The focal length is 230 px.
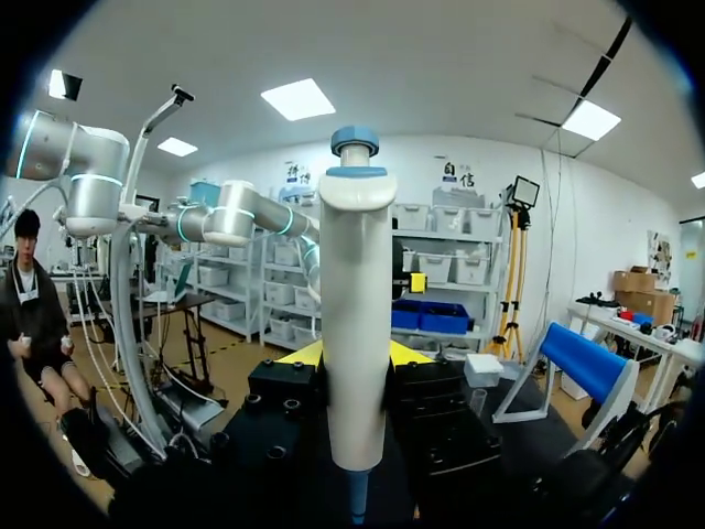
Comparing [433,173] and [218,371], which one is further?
[433,173]

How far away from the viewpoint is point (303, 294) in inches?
88.46

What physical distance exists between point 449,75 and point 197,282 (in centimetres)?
387.1

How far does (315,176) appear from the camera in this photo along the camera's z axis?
9.237ft

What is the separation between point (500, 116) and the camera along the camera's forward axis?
1696 mm

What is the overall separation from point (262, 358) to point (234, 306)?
1014mm

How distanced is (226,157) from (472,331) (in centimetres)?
428.1

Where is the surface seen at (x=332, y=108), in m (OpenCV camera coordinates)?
(-0.260, -1.531, 2.029)

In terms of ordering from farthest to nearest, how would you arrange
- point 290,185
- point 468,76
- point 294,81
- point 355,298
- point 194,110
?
point 290,185 > point 194,110 > point 294,81 > point 468,76 > point 355,298

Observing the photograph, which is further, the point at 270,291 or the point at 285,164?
the point at 285,164

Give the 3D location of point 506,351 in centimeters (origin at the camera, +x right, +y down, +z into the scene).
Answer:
(123.8, 77.7, 153.1)

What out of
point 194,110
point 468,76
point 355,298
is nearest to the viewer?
point 355,298

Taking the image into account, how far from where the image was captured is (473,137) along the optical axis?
2.248 m

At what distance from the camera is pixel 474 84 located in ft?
4.520

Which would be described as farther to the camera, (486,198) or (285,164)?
(285,164)

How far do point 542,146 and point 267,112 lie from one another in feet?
10.841

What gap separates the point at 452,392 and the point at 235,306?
3.208 meters

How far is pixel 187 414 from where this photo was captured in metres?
0.669

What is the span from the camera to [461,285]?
1775 millimetres

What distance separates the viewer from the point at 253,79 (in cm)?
151.8

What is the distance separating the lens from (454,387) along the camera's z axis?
0.247 feet

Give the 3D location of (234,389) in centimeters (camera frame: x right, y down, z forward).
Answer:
(-97.7, 104.5, 143.4)

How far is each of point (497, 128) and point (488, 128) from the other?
0.106m
